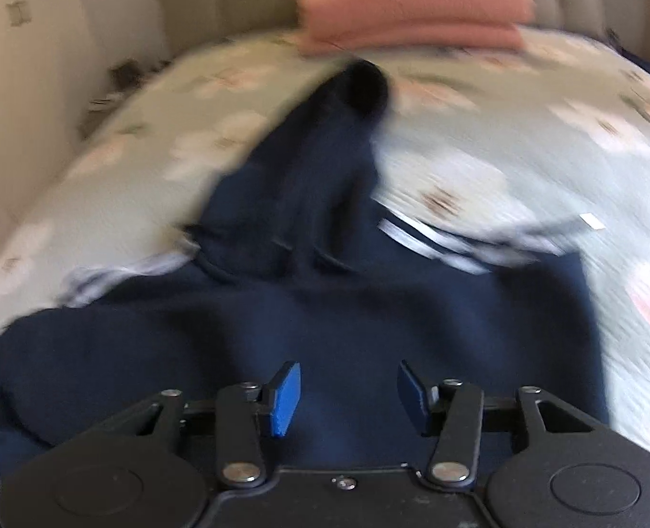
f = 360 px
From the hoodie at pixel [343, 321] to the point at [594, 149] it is 0.418 m.
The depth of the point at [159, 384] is 0.184 m.
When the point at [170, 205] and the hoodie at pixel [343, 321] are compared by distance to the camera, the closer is the hoodie at pixel [343, 321].
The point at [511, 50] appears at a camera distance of 0.694 m.
